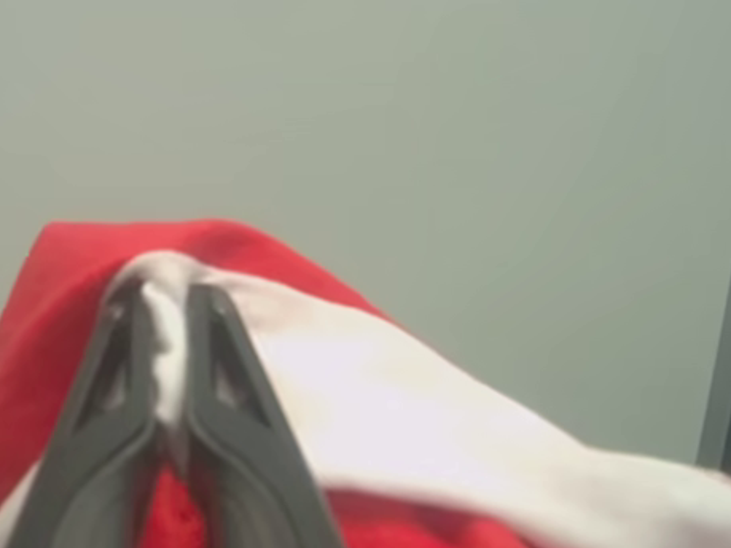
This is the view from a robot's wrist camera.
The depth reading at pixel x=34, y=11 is twenty-two inches.
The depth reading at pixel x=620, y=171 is twenty-nine inches.
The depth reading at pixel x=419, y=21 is twenty-five inches.
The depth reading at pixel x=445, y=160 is twenty-seven inches.
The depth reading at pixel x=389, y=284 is twenty-eight inches.
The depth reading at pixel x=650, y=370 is thirty-one inches.
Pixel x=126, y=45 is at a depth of twenty-three inches.
